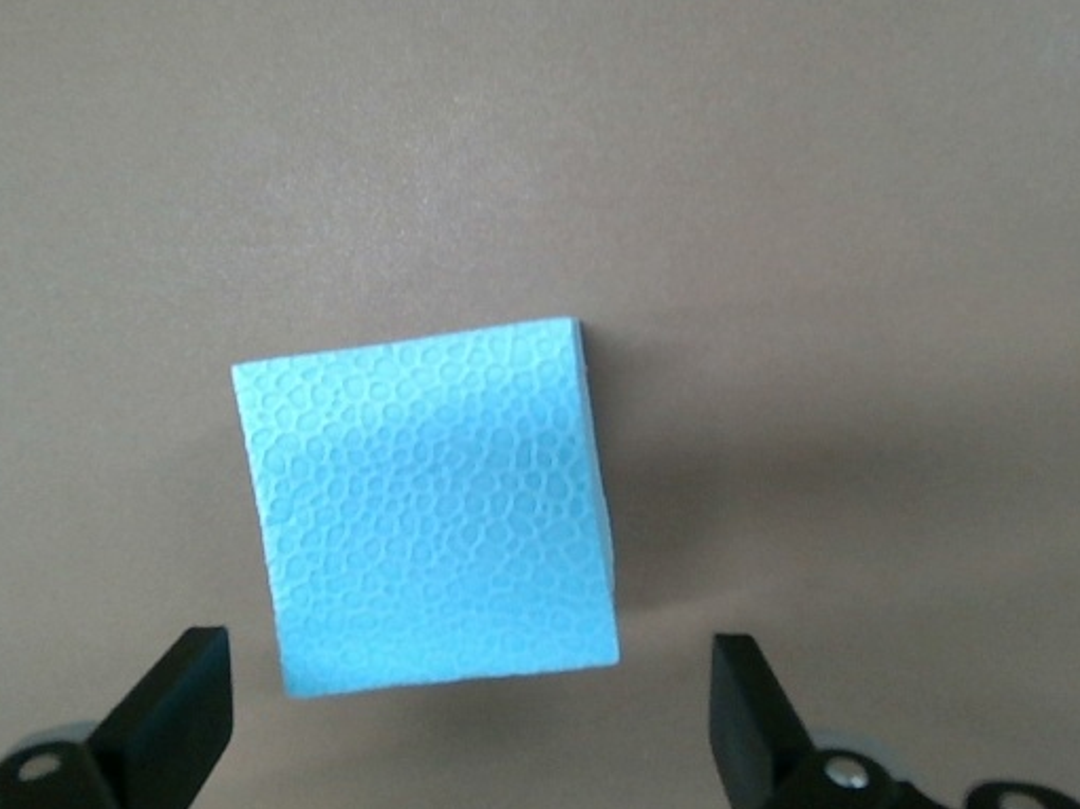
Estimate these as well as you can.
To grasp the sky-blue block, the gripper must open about 6.1 cm.
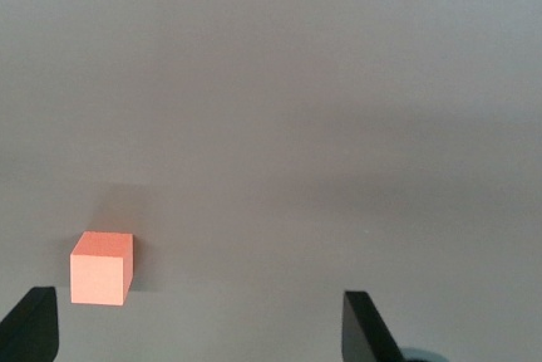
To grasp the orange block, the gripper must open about 7.0 cm.
